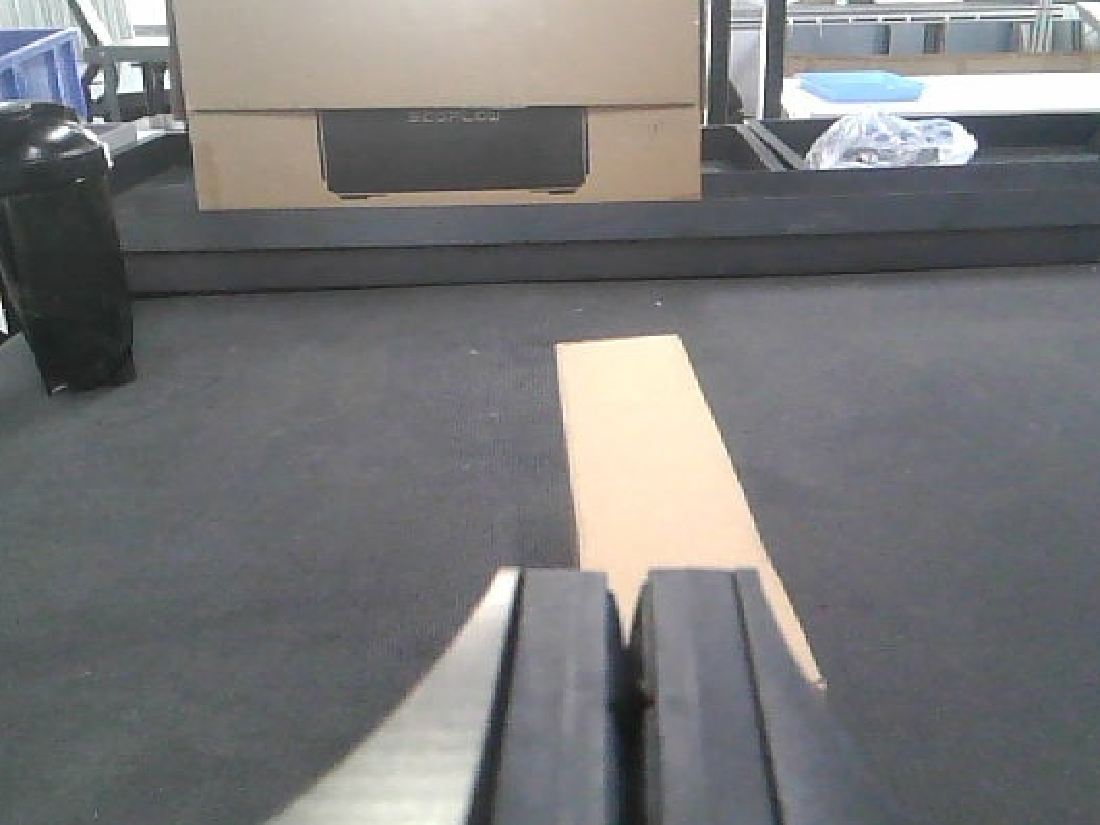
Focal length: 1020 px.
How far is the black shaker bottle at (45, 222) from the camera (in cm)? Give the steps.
Physical span ≈ 20.4 cm
Opposite edges: (27, 102), (71, 389)
Span in the image = √((71 - 27)² + (389 - 102)²) = 290 px
Depth = focal length × physical span / span in the image = 1020 × 20.4 / 290 = 71.8 cm
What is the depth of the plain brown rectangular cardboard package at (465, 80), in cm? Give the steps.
Physical span ≈ 46.1 cm
Opposite edges: (184, 84), (698, 78)
Span in the image = √((698 - 184)² + (84 - 78)²) = 514 px
Depth = focal length × physical span / span in the image = 1020 × 46.1 / 514 = 91.5 cm
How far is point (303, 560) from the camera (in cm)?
54.6
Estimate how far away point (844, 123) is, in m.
1.80
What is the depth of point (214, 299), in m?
0.94
